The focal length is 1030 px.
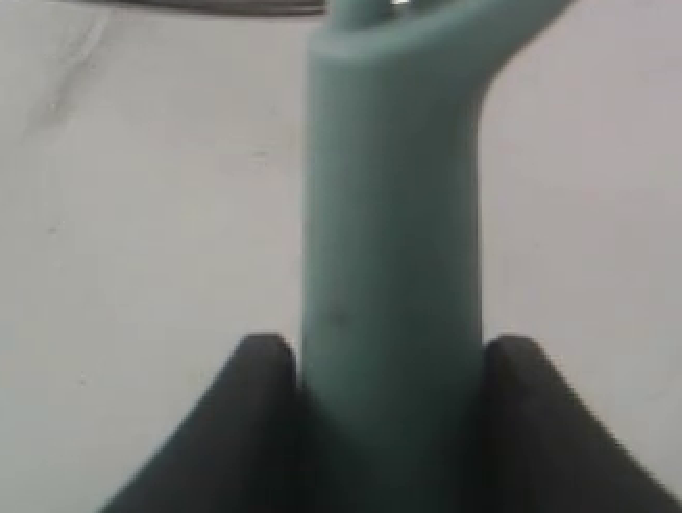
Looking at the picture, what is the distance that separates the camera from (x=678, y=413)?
252 mm

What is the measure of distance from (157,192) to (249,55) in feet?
0.137

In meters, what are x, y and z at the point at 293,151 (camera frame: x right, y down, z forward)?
(-0.012, -0.027, 0.259)

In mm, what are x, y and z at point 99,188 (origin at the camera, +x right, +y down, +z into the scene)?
(-61, -17, 261)

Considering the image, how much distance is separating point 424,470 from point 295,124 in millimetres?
165

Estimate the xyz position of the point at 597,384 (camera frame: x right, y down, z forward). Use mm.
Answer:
(62, 31, 253)

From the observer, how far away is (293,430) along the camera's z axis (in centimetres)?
11.3

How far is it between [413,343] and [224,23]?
0.572 ft

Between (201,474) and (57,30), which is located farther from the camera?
(57,30)

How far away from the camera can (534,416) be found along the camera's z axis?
0.097 meters

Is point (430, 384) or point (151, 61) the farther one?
point (151, 61)

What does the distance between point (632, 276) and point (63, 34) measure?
0.511ft

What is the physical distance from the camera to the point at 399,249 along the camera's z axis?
0.103 metres

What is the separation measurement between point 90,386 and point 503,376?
0.573ft

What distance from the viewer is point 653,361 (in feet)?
0.828

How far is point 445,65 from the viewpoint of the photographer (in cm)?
10.2

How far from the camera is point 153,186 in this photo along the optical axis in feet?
0.855

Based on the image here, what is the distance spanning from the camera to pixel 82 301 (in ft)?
0.857

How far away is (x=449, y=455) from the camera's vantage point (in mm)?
106

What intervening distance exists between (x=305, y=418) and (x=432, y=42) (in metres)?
0.041

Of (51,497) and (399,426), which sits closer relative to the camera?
(399,426)
